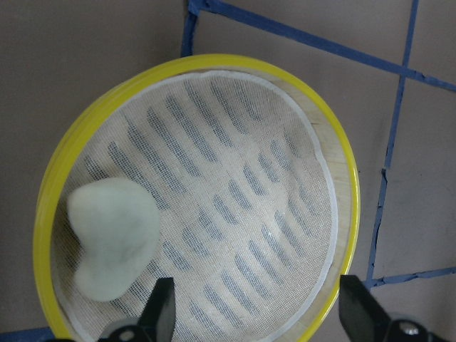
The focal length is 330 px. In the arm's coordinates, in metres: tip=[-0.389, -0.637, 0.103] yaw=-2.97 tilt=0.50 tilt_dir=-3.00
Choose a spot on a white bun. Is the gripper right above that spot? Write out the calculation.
White bun: at (113, 239)
Spot straight below the gripper: (187, 238)
Error right in the picture ≈ -0.054 m
Error up in the picture ≈ 0.015 m
Picture right, in the arm's axes = (cos(yaw), sin(yaw)) = (cos(-2.97), sin(-2.97)) = (-0.985, -0.171)
Picture up, in the arm's axes = (-sin(yaw), cos(yaw)) = (0.171, -0.985)
Move = error right · picture right + error up · picture up = -0.054 · (-0.985, -0.171) + 0.015 · (0.171, -0.985) = (0.056, -0.006) m
Goal = tip + move = (-0.389, -0.637) + (0.056, -0.006) = (-0.333, -0.643) m
Length of the move = √(0.056² + (-0.006)²) = 0.056 m
Lined up (within 0.02 m)? 0.056 ≥ 0.02, so no
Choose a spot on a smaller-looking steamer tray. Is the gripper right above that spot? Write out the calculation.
Smaller-looking steamer tray: at (350, 206)
Spot straight below the gripper: (187, 238)
Error right in the picture ≈ 0.124 m
Error up in the picture ≈ 0.015 m
Picture right, in the arm's axes = (cos(yaw), sin(yaw)) = (cos(-2.97), sin(-2.97)) = (-0.985, -0.171)
Picture up, in the arm's axes = (-sin(yaw), cos(yaw)) = (0.171, -0.985)
Move = error right · picture right + error up · picture up = 0.124 · (-0.985, -0.171) + 0.015 · (0.171, -0.985) = (-0.120, -0.036) m
Goal = tip + move = (-0.389, -0.637) + (-0.120, -0.036) = (-0.509, -0.673) m
Length of the move = √((-0.120)² + (-0.036)²) = 0.125 m
Lined up (within 0.02 m)? 0.125 ≥ 0.02, so no
